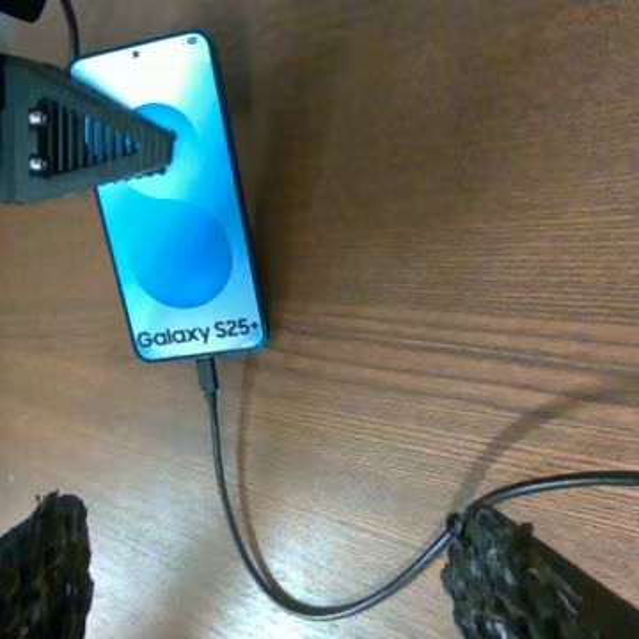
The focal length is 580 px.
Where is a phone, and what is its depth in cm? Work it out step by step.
Position in the image: (174, 220)
Edge pixels: (138, 43), (205, 356)
Apparent span = √((205 - 138)² + (356 - 43)²) = 320 px
Actual span ≈ 15.6 cm
Distance from the camera = focal length × actual span / apparent span = 580 × 15.6 / 320 = 28.3 cm
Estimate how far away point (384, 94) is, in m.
0.26
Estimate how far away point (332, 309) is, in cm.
28.4
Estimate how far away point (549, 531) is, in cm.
21.7
